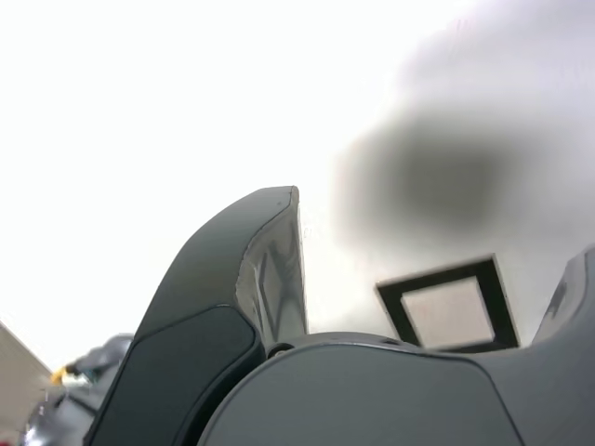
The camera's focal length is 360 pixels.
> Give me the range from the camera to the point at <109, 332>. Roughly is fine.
43 cm.
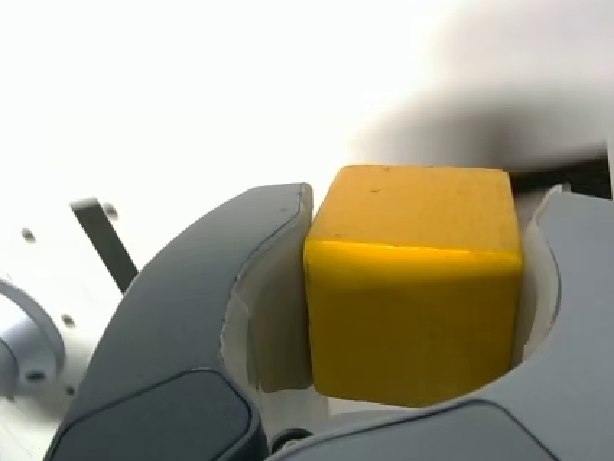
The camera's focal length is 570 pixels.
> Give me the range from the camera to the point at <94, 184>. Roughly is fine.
32 cm.
